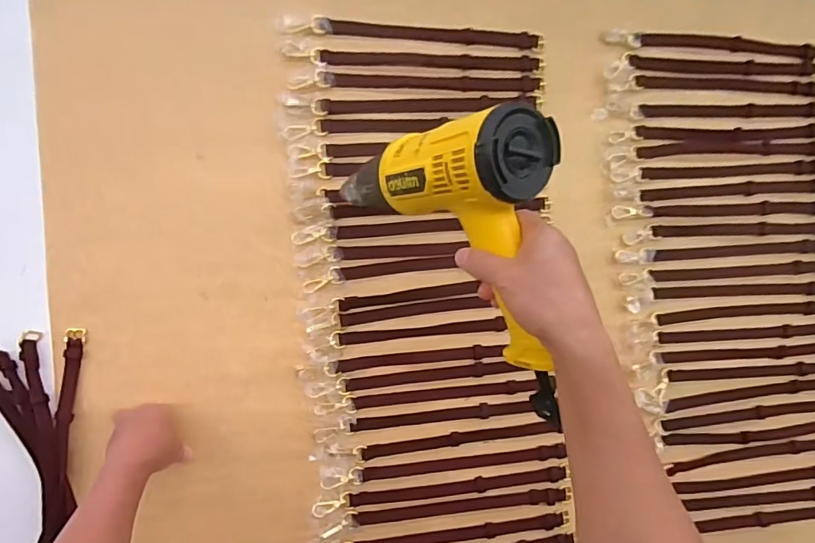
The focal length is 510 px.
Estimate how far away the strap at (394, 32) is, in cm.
62.9
